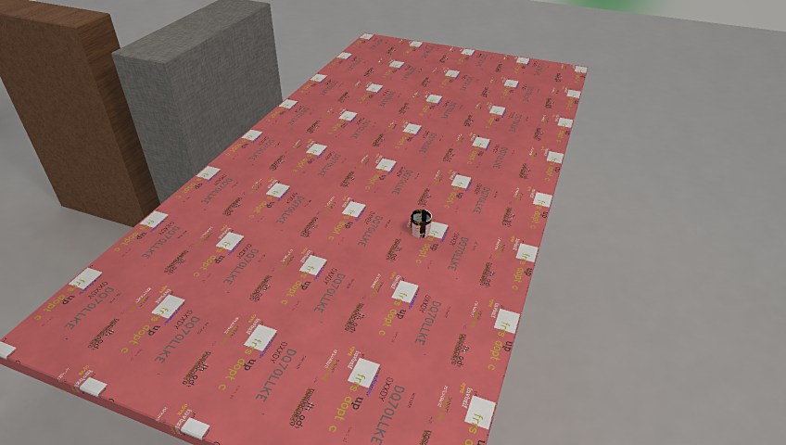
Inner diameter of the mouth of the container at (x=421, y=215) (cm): 3
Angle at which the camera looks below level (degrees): 39
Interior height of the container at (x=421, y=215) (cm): 3
